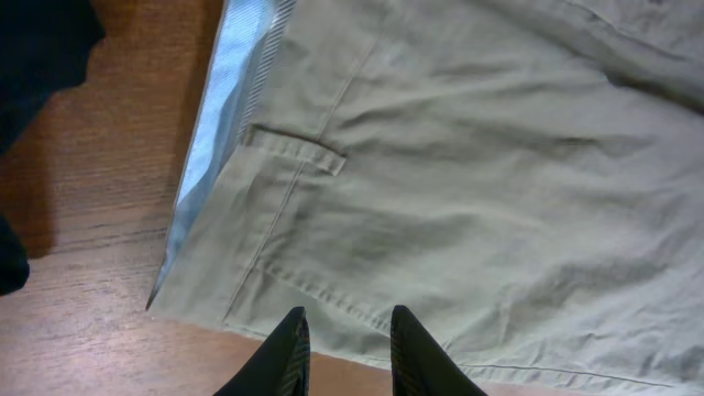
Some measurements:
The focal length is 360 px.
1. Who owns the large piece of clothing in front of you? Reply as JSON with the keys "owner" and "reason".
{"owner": null, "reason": "I can't tell who owns it from a photo."}
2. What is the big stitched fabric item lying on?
A brown, wood-like surface
3. Lining up with the point at pixel (32, 44) — what's the left/right and up/down move for the gripper?
Left 117 mm, up 66 mm
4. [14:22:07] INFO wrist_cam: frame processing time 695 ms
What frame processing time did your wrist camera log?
695 ms
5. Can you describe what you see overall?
A large greyish fabric item with stitched seams and a light blue strip along one edge is spread over a brown, wood-like surface. Something black is partly in view at the left edge. The two dark tips of my gripper reach in from the bottom.
